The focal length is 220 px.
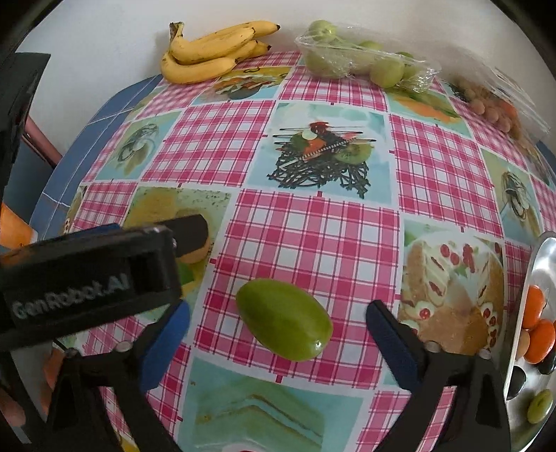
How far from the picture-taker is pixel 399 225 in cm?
13.7

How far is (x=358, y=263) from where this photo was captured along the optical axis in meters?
0.130

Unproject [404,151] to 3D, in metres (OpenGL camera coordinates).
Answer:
(0.115, 0.070, -0.165)

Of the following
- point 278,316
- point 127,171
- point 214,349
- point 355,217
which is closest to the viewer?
point 278,316

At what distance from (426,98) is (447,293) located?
0.255 meters

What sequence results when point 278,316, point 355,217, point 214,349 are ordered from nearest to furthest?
point 278,316
point 214,349
point 355,217

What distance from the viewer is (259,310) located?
10.0cm

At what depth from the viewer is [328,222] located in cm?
14.5

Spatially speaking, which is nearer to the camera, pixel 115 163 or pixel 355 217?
pixel 355 217

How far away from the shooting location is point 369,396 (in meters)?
0.092

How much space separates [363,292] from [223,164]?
15.3 centimetres

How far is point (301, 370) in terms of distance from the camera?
107 mm

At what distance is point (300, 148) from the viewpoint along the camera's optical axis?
0.179 metres

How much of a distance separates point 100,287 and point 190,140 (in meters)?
0.204

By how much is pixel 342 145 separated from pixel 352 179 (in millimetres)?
38

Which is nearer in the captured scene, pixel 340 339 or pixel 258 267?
pixel 340 339

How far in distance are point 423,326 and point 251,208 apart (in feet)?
0.487

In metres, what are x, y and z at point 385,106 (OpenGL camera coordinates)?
(0.120, 0.136, -0.193)

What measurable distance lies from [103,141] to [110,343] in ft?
1.131

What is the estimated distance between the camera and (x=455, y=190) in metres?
0.142

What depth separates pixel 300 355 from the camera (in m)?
0.091

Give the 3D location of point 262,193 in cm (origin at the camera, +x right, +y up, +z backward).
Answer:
(-1.2, 2.5, -16.3)

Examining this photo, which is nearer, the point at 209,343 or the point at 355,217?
the point at 209,343
